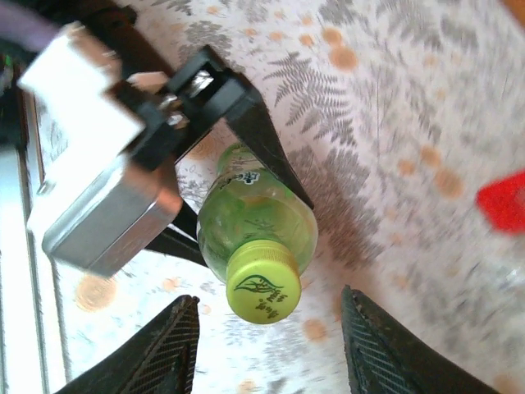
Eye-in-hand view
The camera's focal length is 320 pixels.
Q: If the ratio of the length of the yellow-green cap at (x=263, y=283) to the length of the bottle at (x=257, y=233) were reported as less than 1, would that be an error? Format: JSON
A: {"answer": "no"}
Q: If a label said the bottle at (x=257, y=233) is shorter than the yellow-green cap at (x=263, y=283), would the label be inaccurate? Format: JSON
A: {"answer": "yes"}
